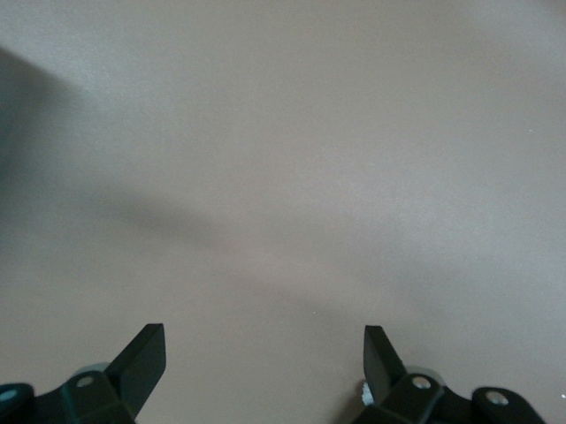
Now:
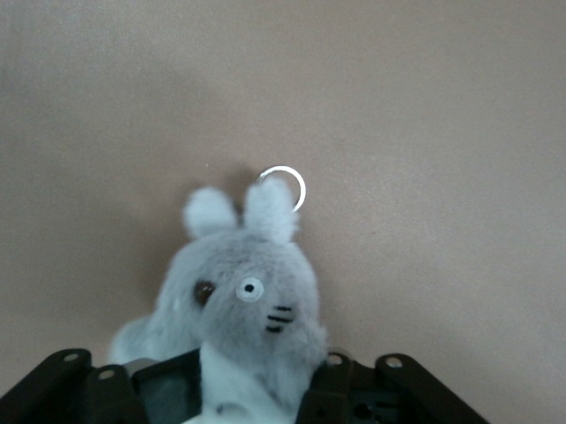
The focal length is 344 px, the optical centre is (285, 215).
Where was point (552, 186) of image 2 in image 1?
[527, 341]
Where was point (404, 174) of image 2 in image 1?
[449, 359]
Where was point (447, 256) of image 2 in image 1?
hidden
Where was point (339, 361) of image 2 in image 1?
on the gripper
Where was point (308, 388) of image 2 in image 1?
on the gripper
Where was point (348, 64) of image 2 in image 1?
[411, 323]
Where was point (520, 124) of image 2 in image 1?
[502, 319]
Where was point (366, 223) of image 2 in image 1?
hidden
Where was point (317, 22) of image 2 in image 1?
[394, 310]
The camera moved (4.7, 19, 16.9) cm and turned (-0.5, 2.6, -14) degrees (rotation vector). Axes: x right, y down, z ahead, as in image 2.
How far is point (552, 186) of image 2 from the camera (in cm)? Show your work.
Same point in image 1: (527, 341)
Lens distortion: small
Without the rotation = (527, 341) rotated by (0.5, -2.6, 14) degrees = (468, 385)
Disparity in y = 385 − 186 = 199 px
Pixels from centre = 385 − 215 = 170 px
Depth = (focal length × move down − pixels from centre × move ahead) / disparity = (344 × 19 − 170 × 16.9) / 199 = (6536 − 2873) / 199 = 3663 / 199 = 18.4 cm
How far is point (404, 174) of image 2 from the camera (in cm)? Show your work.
Same point in image 1: (449, 359)
Lens distortion: small
Without the rotation = (449, 359) rotated by (0.5, -2.6, 14) degrees = (392, 386)
Disparity in y = 386 − 174 = 212 px
Pixels from centre = 386 − 215 = 171 px
Depth = (focal length × move down − pixels from centre × move ahead) / disparity = (344 × 19 − 171 × 16.9) / 212 = (6536 − 2889.9) / 212 = 3646.1 / 212 = 17.2 cm
